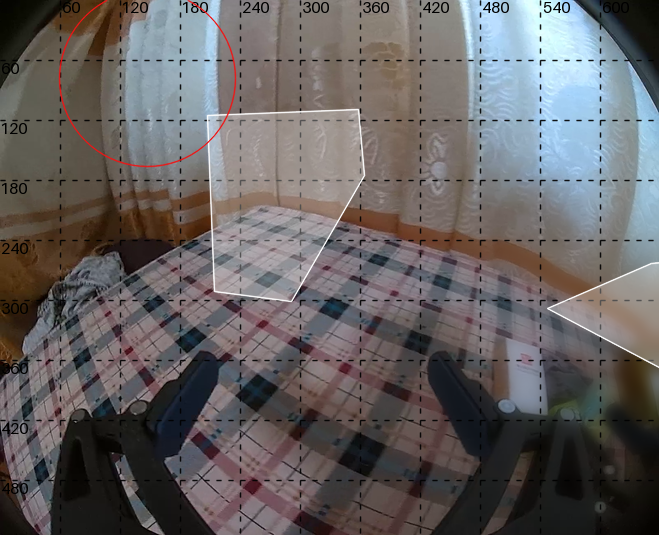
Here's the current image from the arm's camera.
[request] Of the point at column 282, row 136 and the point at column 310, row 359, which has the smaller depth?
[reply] The point at column 310, row 359 sits closer.
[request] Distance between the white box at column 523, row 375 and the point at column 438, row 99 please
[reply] 29.4 cm or so.
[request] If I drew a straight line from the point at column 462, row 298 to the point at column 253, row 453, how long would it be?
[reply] Roughly 24.6 cm in a straight line.
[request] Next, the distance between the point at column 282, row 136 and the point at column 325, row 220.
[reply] About 16.1 cm.
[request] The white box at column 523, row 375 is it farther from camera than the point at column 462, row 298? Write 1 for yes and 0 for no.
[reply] 0
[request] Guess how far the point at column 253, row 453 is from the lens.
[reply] It's 12.3 cm away.
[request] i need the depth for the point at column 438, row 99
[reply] Roughly 21.5 cm from the viewpoint.
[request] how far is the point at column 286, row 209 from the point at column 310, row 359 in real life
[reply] Just about 32.9 cm.
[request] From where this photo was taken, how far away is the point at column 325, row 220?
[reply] About 40.4 cm from the camera.
